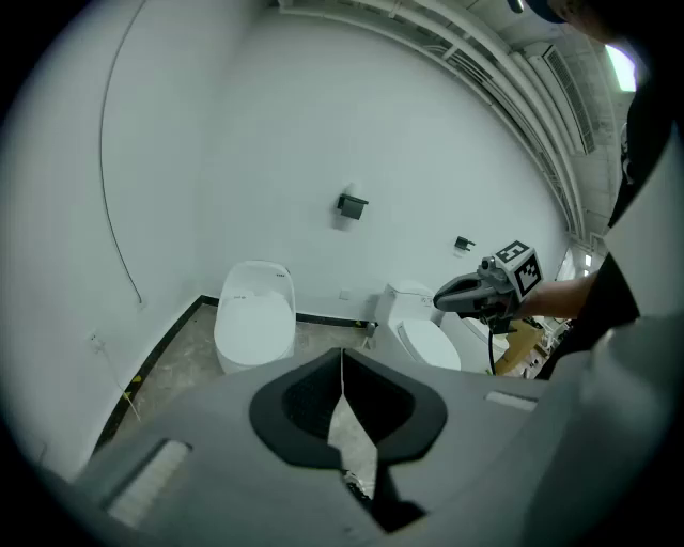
Pixel (341, 315) lies at roughly 1.493 m from the camera.
From where the picture was taken, pixel (312, 160) is about 0.981 m away.
The camera is separated from the toilet located at (254, 326) by 0.694 m.
The actual distance between pixel (400, 154) and pixel (200, 280) is close to 1.951 m.
The distance from the camera to pixel (355, 341) is 1.413 m.
Pixel (486, 205) appears at a camera distance of 1.315 m.
Pixel (400, 154) is at a depth of 1.041 m.
